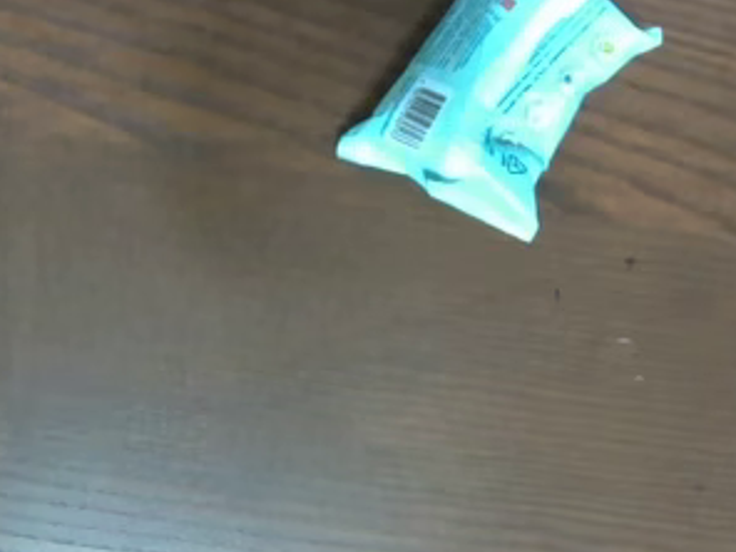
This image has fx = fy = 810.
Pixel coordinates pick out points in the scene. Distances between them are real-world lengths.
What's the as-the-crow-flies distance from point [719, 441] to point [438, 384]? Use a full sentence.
The distance from point [719, 441] to point [438, 384] is 5.4 inches.
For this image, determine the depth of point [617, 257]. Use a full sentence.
Seen from the camera, point [617, 257] lies at a depth of 14.3 inches.
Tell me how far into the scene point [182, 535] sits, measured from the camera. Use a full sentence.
The distance from the camera to point [182, 535] is 12.4 inches.
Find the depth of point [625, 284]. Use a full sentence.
The camera is separated from point [625, 284] by 14.3 inches.
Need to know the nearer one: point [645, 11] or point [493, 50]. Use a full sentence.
Of point [645, 11] and point [493, 50], the camera is closer to point [493, 50].
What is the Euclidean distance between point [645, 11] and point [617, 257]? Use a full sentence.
Taking depth into account, point [645, 11] and point [617, 257] are 4.5 inches apart.
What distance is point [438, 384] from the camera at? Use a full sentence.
The estimated depth of point [438, 384] from the camera is 13.4 inches.
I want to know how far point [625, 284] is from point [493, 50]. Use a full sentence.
Going straight from point [625, 284] to point [493, 50] covers 4.7 inches.
